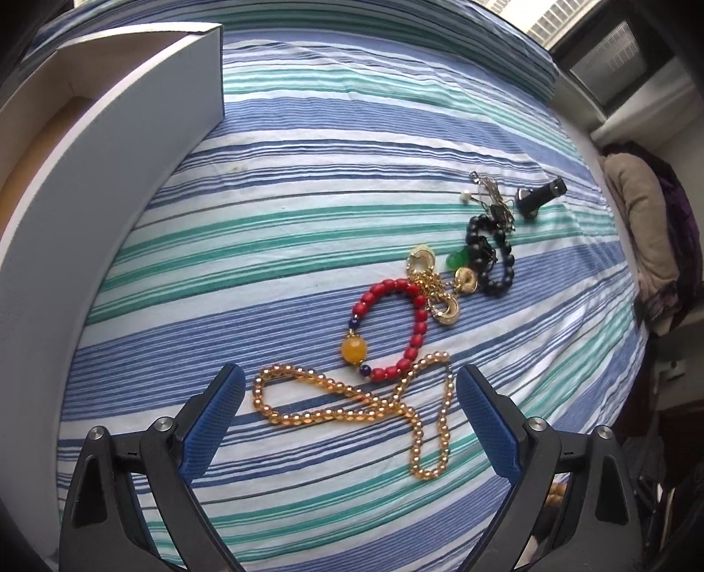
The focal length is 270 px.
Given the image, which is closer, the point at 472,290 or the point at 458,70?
the point at 472,290

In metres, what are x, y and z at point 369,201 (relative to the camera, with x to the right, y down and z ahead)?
(0.016, -0.073, 0.212)

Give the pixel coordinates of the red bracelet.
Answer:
[387, 326]

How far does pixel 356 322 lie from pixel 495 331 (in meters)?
0.134

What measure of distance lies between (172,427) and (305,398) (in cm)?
10.7

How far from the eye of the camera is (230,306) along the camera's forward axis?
0.542ft

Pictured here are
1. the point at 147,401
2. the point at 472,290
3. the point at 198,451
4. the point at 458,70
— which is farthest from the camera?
the point at 458,70

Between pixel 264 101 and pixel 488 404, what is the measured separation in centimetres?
29.3

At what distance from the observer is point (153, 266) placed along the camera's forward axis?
0.505ft

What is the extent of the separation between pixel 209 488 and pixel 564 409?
1.221 feet

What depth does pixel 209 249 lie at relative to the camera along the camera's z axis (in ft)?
0.554

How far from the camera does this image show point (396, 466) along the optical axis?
16.9 centimetres

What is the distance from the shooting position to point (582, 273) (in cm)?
29.8

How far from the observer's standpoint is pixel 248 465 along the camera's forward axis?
0.143 metres

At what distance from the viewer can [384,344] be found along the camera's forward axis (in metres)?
0.189

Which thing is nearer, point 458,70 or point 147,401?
point 147,401

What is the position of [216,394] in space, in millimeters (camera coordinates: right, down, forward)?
(-49, 38, 87)

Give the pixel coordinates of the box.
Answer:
(132, 132)

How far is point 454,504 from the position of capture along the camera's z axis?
0.561ft
